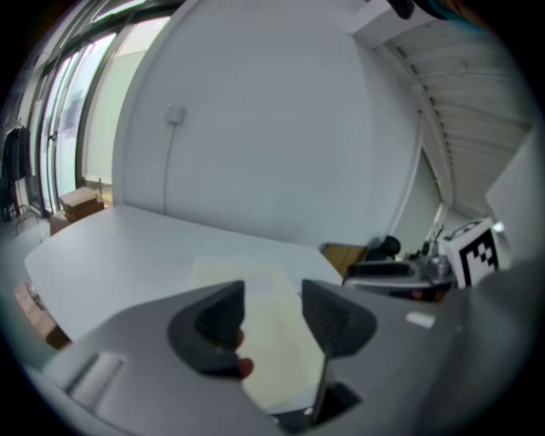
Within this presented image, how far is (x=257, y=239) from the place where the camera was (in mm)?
620

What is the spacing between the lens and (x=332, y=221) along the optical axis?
0.868 m

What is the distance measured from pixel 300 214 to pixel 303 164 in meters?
0.293

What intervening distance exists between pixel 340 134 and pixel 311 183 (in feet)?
1.195

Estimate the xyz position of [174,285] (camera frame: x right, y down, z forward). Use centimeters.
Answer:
(-26.6, 18.2, 27.2)

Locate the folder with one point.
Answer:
(255, 289)

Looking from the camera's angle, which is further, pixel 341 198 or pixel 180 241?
pixel 341 198

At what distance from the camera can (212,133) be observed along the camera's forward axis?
20.18 inches

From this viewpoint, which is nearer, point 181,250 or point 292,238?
point 181,250

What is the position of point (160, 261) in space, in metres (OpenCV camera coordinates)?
(-0.358, 0.138, 0.317)

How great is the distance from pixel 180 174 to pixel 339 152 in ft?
2.962

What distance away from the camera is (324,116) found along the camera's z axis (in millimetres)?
589

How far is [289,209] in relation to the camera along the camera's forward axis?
74.8 cm

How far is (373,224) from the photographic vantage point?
1.034m

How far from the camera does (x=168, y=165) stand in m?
0.510

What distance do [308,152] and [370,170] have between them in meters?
0.566

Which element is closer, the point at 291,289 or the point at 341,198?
the point at 291,289

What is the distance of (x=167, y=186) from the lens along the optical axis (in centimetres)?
54.4
